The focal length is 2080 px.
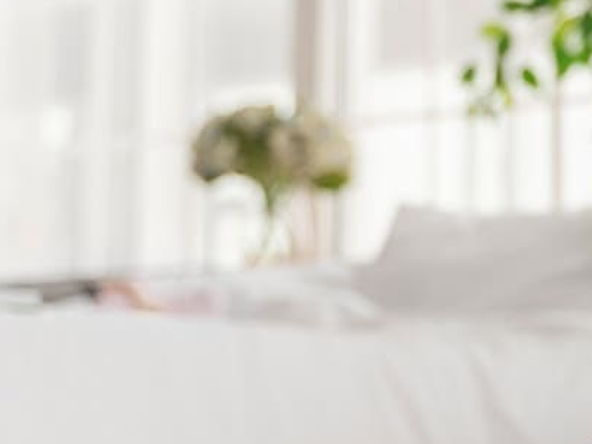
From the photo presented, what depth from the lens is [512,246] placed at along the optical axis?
357 cm

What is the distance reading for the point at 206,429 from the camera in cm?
254

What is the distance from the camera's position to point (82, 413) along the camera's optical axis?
8.04 ft

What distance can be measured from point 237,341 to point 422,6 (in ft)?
6.79

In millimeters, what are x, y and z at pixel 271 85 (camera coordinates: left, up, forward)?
(53, 313, 4854)

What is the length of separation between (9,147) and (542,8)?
2.21 m

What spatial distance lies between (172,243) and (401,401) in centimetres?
228

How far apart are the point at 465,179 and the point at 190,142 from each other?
0.58m

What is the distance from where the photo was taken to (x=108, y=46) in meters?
5.15

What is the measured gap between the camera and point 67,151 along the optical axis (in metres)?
5.18

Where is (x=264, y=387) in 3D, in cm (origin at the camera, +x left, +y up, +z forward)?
(4, -21, 262)

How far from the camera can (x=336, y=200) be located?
465 cm

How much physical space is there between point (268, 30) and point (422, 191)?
0.62 meters

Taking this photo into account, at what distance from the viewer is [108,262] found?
5044mm

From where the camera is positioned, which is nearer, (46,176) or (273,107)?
(273,107)

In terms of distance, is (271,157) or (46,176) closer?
(271,157)

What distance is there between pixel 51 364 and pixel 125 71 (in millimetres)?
2704

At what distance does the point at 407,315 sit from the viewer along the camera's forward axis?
3.47 metres

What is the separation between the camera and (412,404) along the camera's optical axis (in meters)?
2.76

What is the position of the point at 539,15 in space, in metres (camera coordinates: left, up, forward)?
(-0.47, 0.40, 4.03)
